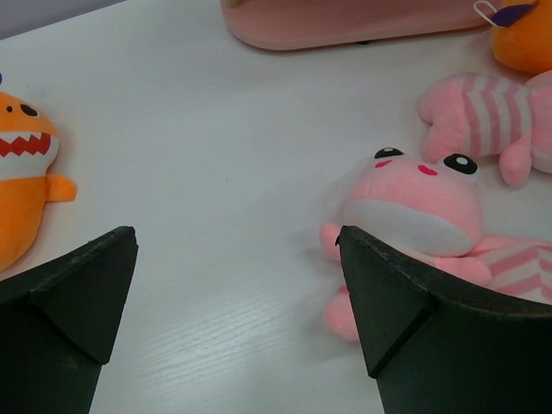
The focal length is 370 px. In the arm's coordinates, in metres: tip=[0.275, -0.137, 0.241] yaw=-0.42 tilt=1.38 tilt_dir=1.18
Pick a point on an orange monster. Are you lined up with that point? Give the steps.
Orange monster: pixel (1, 141)
Where the gripper would land if lowered vertically: (272, 322)
Offset right in the image: about -0.270 m
Offset up in the image: about 0.168 m
Image right, in the arm's axes = (cos(yaw), sin(yaw)) = (cos(-0.42), sin(-0.42)) = (0.913, -0.408)
Image up, in the arm's axes = (-sin(yaw), cos(yaw)) = (0.408, 0.913)
Move = offset right * image right + offset up * image up = -0.270 * (0.913, -0.408) + 0.168 * (0.408, 0.913) = (-0.178, 0.264) m
Target = tip + move = (0.275, -0.137) + (-0.178, 0.264) = (0.097, 0.127) m
Distance to move = sqrt((-0.178)^2 + 0.264^2) = 0.318 m
Lined up (within 0.02 m)? 0.318 >= 0.02, so no
